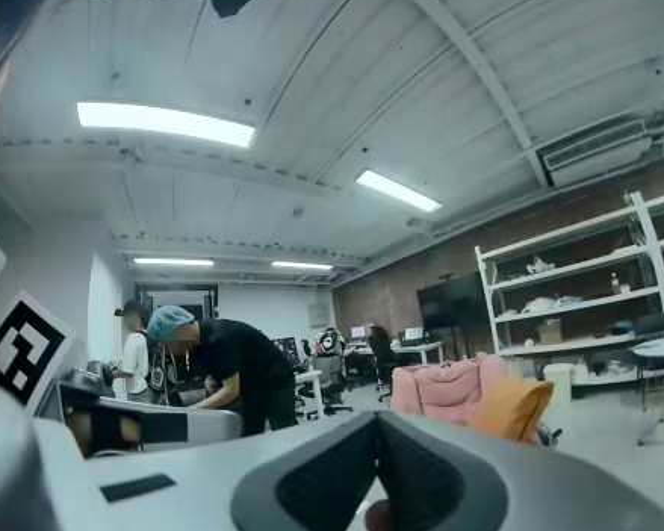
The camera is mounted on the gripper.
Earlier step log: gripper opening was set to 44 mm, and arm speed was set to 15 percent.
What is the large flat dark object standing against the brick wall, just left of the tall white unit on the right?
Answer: A large screen
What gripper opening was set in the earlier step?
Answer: The gripper opening was set to 44 mm.
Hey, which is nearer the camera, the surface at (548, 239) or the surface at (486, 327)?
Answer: surface at (548, 239)
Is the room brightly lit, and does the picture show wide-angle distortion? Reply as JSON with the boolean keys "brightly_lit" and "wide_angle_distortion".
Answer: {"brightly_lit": true, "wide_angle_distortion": true}
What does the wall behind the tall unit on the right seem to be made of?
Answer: Brick
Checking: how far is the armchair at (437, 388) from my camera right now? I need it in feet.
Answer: 3.4
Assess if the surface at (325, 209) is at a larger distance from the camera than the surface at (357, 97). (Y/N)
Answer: Y
